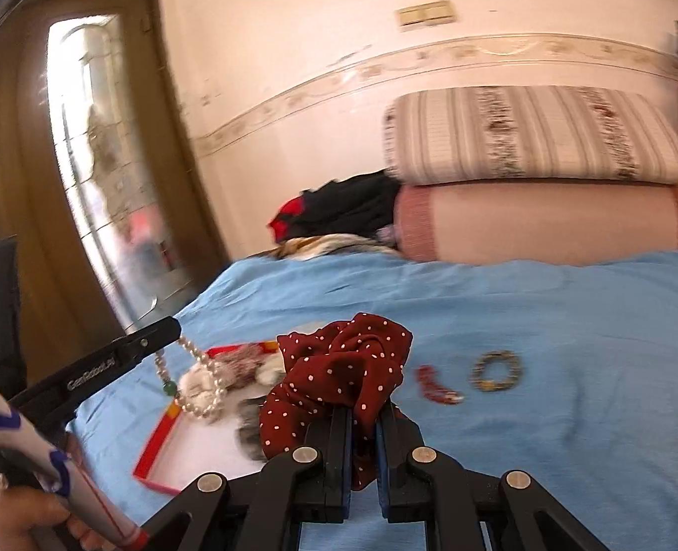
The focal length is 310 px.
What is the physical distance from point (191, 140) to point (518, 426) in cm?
145.2

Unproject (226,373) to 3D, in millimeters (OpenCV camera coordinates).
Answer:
(-153, 127, 378)

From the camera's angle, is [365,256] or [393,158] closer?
[393,158]

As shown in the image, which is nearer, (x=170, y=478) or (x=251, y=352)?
(x=170, y=478)

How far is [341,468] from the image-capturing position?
6.7cm

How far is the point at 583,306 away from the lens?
0.361m

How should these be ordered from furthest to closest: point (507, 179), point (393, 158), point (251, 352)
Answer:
1. point (393, 158)
2. point (507, 179)
3. point (251, 352)

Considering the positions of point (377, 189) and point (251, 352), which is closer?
point (251, 352)

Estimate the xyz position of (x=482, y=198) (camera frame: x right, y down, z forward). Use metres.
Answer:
(0.307, -0.177, 0.603)

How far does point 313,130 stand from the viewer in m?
1.008

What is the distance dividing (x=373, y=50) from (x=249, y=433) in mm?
1048

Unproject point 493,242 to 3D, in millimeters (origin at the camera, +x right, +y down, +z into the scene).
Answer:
(333, -80, 607)

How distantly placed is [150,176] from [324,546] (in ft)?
4.203

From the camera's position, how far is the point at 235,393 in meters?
0.394

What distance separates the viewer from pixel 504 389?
289 millimetres

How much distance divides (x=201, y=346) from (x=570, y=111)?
3.125 feet

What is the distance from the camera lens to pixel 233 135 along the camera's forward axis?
1.159 meters

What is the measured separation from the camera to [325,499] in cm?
5.8

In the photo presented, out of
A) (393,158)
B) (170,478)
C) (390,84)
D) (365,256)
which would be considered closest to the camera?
(170,478)

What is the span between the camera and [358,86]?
0.871m

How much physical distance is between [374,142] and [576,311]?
31.30 inches

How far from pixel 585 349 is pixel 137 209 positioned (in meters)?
1.329

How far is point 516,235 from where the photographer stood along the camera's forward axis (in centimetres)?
57.6
